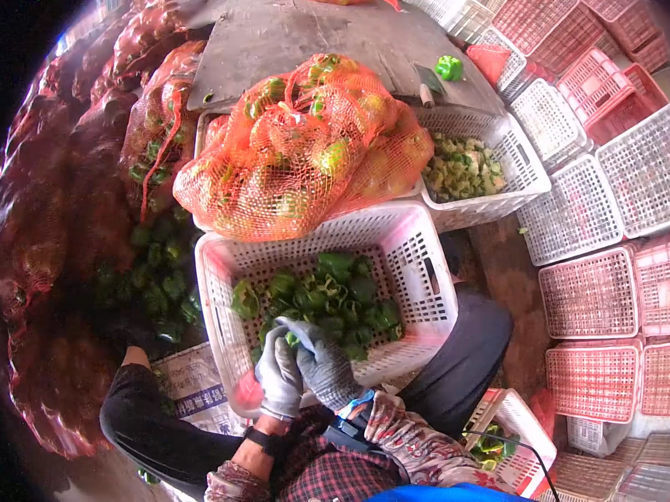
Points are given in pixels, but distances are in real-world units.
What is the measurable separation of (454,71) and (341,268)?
744 mm

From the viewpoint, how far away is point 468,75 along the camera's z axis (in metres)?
0.685

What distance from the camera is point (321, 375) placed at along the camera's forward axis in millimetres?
338

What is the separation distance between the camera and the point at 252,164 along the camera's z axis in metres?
0.371

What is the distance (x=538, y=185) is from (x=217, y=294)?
105.1cm

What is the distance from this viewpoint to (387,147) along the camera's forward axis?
450mm

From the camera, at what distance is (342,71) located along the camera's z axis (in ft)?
1.580

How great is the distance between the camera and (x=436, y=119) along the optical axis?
2.534 feet

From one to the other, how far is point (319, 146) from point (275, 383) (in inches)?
14.52

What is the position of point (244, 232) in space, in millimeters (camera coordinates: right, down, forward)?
(-149, -32, 407)

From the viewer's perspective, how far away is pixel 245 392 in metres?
0.504

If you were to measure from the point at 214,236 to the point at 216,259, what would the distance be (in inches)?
4.64

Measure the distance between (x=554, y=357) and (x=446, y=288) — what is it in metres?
0.854

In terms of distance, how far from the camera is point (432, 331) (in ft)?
2.141

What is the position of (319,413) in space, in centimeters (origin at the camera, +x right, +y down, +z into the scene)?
(-4.0, 31.2, 42.7)

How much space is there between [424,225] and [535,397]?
93.7cm

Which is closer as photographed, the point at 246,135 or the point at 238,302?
the point at 246,135

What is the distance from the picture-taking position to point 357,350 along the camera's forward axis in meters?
0.714

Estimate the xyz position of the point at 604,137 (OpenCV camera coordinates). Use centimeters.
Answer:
(112.3, -56.2, 55.5)
